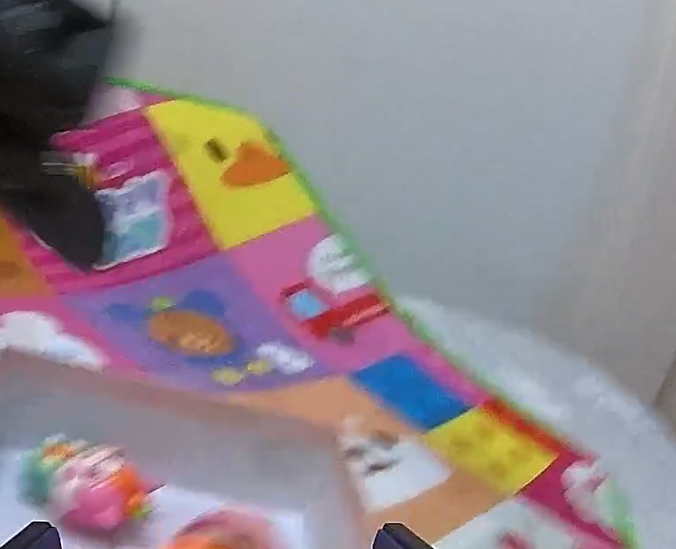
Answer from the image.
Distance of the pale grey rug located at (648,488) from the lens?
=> 0.654 m
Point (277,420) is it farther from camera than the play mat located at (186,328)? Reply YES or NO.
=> NO
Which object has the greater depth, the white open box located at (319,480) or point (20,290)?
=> Point (20,290)
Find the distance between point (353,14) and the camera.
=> 1.166 m
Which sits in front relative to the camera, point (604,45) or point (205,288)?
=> Point (205,288)
